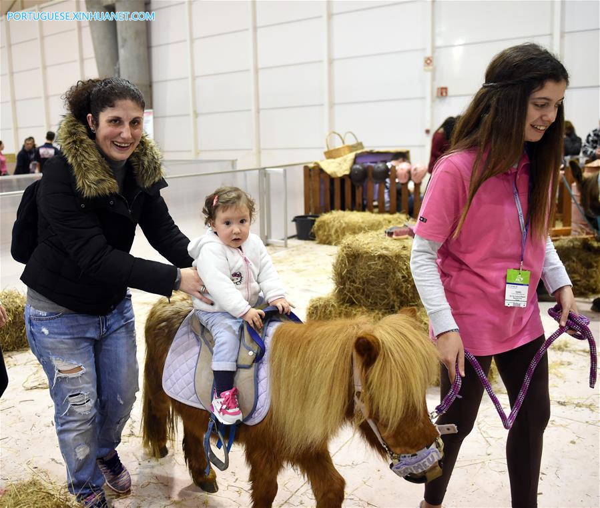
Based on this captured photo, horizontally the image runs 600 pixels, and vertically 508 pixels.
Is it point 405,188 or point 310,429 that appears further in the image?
point 405,188

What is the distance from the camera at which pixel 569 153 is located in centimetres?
630

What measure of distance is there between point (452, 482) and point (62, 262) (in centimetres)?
170

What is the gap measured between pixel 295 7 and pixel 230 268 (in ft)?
29.4

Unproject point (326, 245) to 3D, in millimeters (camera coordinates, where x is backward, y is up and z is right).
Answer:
(-7059, 125, 360)

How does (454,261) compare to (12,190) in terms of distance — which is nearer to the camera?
(454,261)

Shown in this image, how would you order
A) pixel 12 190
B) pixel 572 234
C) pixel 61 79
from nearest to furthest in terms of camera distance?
pixel 572 234, pixel 12 190, pixel 61 79

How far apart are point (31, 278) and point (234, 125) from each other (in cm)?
959

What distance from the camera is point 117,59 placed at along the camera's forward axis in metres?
11.6

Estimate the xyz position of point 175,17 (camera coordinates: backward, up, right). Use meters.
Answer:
(-11.10, 5.16, -2.70)

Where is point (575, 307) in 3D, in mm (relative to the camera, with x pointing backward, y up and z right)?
(-1573, -166, 850)

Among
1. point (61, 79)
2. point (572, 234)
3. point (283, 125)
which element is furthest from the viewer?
point (61, 79)

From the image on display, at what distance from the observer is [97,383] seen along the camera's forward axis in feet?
5.99

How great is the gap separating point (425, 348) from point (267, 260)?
693mm

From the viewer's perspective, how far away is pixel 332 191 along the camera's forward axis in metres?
7.83

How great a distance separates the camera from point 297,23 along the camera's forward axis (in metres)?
9.48

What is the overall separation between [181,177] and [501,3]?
5454 mm

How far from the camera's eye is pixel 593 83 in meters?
7.02

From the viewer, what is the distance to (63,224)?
1.51 m

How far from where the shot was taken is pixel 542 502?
76.2 inches

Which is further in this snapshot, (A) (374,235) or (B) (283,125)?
(B) (283,125)

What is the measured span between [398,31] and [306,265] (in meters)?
4.77

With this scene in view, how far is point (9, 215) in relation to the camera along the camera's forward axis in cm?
402
